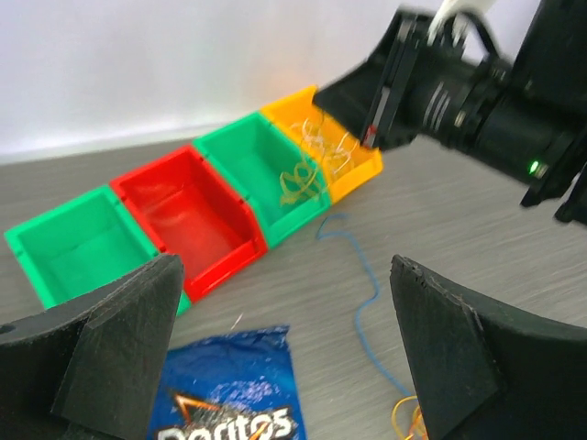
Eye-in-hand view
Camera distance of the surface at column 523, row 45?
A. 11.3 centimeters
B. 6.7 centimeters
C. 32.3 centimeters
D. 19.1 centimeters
D
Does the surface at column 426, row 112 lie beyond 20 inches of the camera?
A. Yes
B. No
B
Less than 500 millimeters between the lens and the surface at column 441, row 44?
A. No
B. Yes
B
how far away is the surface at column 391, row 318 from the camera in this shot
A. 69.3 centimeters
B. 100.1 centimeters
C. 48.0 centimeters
C
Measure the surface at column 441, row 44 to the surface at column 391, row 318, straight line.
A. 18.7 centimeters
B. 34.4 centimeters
B
